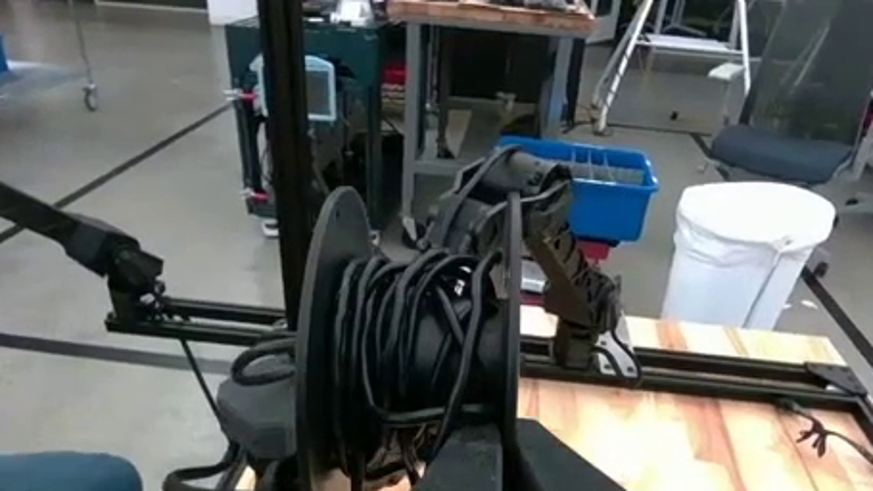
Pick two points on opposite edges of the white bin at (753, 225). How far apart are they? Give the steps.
Physical span ~ 38.5 cm
Edges: (676, 243), (805, 263)
Span in the image = sqrt((805 - 676)**2 + (263 - 243)**2) = 131 px
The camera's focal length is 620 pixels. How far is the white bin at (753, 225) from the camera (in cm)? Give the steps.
Depth = focal length * physical span / span in the image = 620 * 38.5 / 131 = 182.2 cm
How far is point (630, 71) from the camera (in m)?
5.088
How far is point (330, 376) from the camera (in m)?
0.123
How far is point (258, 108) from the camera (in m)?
2.459
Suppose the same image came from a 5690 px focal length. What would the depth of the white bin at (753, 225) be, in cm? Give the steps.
Depth = focal length * physical span / span in the image = 5690 * 38.5 / 131 = 1672.3 cm
